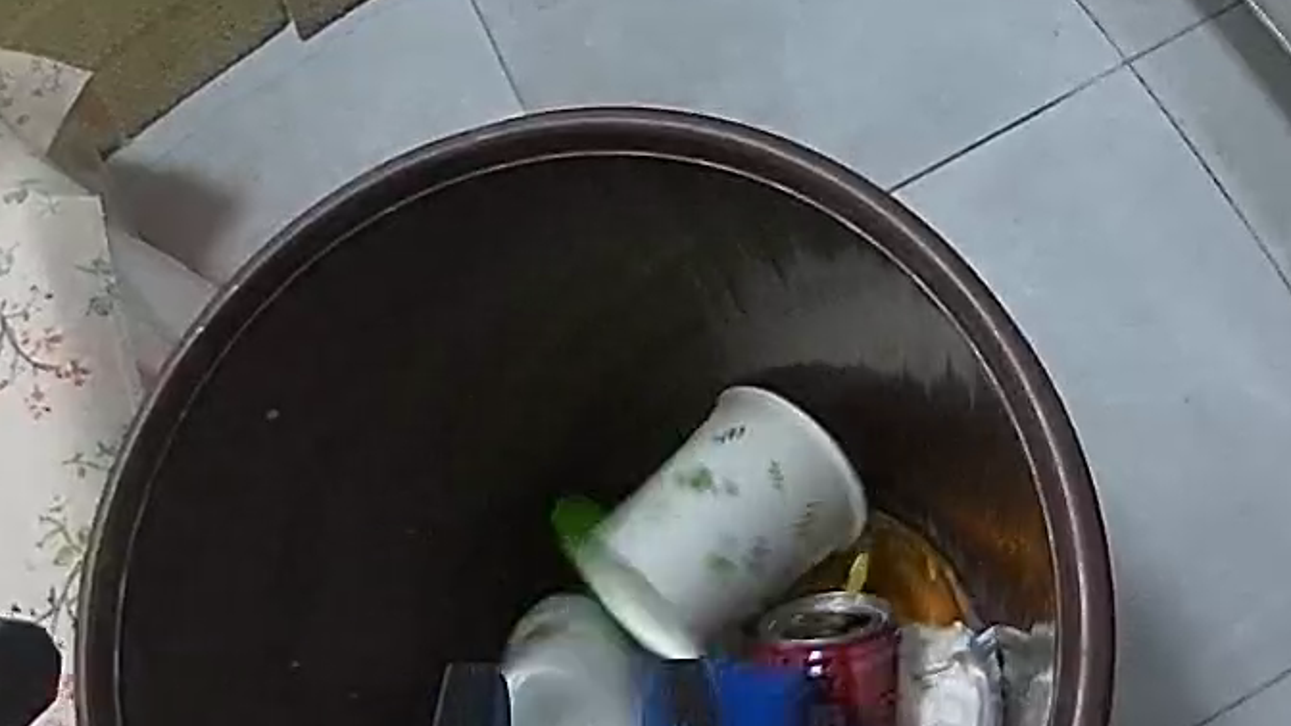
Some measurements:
Q1. How much does the cup @ (755,498) measure along its longest side? Use millimeters. Just the number.
A1. 99

Q2. Would the cup @ (755,498) make it through a 110 millimeters-wide passage?
A2. yes

Q3. Please tell me the depth of the cup @ (755,498) as seen from the camera. Use millimeters. Just the number.
A3. 404

Q4. Looking at this photo, what's the depth of the red can @ (840,636)? Use millimeters. Just the number.
A4. 385

